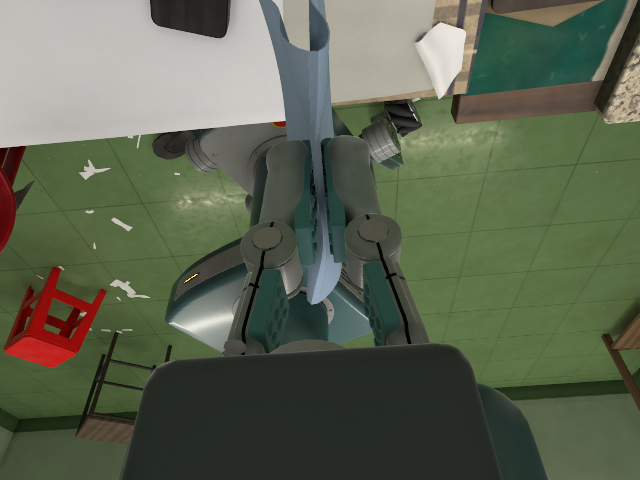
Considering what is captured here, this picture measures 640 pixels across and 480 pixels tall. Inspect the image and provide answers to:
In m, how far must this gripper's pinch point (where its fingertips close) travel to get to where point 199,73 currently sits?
0.383

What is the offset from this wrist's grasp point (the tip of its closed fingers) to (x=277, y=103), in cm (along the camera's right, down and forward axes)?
(-4.7, -13.5, 35.5)

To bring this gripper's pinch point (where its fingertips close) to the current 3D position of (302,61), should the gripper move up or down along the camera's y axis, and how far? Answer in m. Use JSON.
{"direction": "up", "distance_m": 0.019}

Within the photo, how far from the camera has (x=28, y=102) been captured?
0.464 meters

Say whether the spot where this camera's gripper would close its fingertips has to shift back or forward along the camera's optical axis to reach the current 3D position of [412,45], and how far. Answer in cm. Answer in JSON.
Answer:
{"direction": "forward", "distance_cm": 31.2}

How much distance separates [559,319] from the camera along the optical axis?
240.2cm

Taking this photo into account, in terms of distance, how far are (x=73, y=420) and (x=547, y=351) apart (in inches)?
134.14

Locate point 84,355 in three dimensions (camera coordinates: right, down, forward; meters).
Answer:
(-1.403, 0.688, 2.552)

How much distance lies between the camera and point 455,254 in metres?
1.938

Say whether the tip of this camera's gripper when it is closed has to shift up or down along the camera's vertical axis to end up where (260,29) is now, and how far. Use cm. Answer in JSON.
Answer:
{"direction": "up", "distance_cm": 18.8}

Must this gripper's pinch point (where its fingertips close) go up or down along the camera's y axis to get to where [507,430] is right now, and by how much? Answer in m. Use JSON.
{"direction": "down", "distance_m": 0.040}

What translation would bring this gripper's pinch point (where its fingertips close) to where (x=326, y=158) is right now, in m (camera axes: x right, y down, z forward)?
(0.002, -0.006, -0.005)

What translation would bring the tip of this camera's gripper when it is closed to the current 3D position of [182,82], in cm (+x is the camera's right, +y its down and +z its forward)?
(-14.5, -15.1, 33.3)

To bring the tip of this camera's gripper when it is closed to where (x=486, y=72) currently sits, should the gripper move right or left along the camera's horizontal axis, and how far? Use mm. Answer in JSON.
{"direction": "right", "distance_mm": 201}

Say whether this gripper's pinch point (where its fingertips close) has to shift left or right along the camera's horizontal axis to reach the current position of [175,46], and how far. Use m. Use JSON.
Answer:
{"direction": "left", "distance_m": 0.143}

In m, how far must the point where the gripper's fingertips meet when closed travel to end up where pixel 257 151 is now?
0.822

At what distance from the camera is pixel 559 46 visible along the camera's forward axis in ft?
1.630

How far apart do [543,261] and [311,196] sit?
7.091 feet

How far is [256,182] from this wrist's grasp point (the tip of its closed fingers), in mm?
779

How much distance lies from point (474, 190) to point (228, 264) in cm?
125.9
